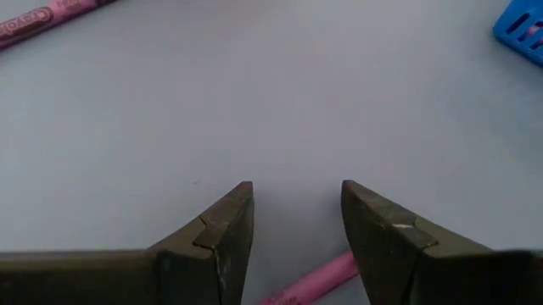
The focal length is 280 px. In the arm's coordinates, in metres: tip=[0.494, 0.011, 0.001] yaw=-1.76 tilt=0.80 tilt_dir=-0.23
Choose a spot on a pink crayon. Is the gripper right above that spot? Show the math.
Pink crayon: at (325, 279)
Going straight down, the gripper lands at: (297, 199)
Offset right in the picture ≈ 0.009 m
Offset up in the picture ≈ -0.030 m
Picture right, in the arm's axes = (cos(yaw), sin(yaw)) = (cos(-1.76), sin(-1.76)) = (-0.188, -0.982)
Picture up, in the arm's axes = (-sin(yaw), cos(yaw)) = (0.982, -0.188)
Move = offset right × picture right + offset up × picture up = 0.009 × (-0.188, -0.982) + (-0.030) × (0.982, -0.188) = (-0.031, -0.003) m
Goal = tip + move = (0.494, 0.011) + (-0.031, -0.003) = (0.463, 0.008) m
Distance to move = √((-0.031)² + (-0.003)²) = 0.031 m
Lined up (within 0.02 m)? 0.031 ≥ 0.02, so no
